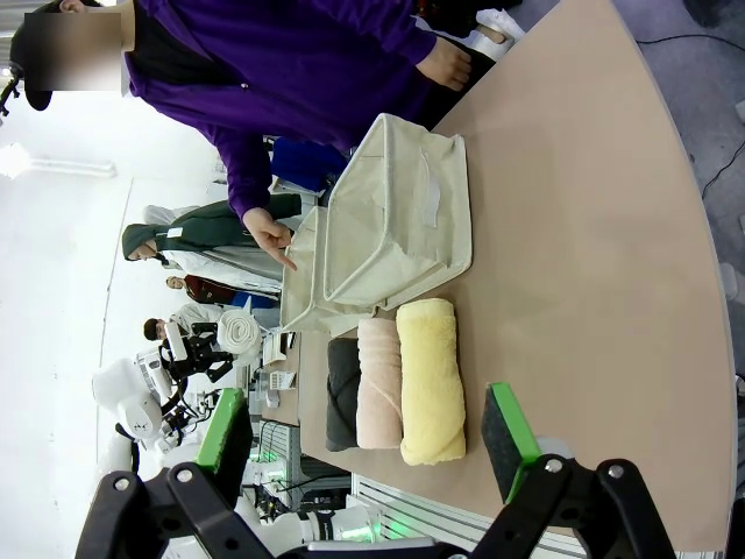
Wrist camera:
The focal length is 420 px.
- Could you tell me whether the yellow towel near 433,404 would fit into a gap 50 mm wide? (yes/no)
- No
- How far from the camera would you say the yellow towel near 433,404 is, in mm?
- 496 mm
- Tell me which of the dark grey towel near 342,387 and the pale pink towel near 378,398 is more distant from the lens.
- The dark grey towel
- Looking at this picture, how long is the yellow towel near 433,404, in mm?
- 209 mm
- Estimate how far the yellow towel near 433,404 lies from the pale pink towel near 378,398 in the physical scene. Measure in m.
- 0.160 m
